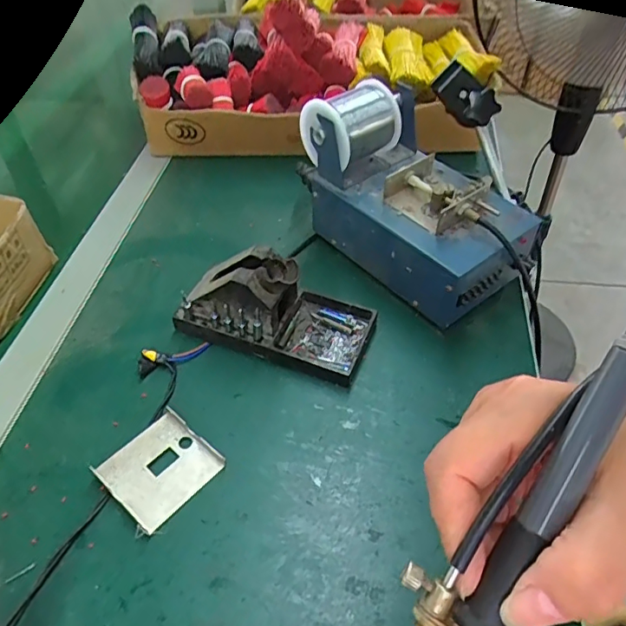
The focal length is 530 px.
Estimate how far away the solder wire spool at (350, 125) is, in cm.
49.7
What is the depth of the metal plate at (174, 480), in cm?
37.0
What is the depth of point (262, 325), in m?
0.402
